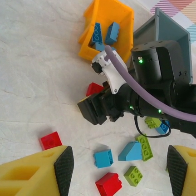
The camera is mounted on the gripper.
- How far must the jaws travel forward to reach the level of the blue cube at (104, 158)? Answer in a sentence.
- Along the tool axis, the blue cube at (104, 158) sits beyond the tool tip by 203 millimeters.
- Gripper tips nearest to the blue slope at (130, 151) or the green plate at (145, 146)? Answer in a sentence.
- Considering the blue slope at (130, 151) and the green plate at (145, 146), the one nearest the gripper tips turns out to be the blue slope.
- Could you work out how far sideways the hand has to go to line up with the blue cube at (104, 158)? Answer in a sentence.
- The left/right gap between the gripper fingers and the blue cube at (104, 158) measures 32 millimeters to the left.
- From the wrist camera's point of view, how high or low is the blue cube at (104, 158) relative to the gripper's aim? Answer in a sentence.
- For the arm to point straight at the blue cube at (104, 158), its up/down shift in the gripper's own frame is 226 millimeters down.
